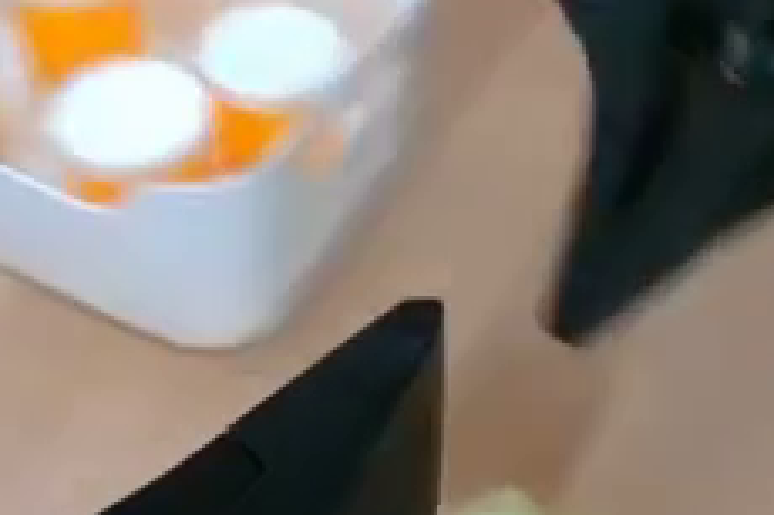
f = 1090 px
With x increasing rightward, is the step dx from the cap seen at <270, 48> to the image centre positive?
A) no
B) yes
B
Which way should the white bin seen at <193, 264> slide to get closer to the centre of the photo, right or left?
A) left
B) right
B
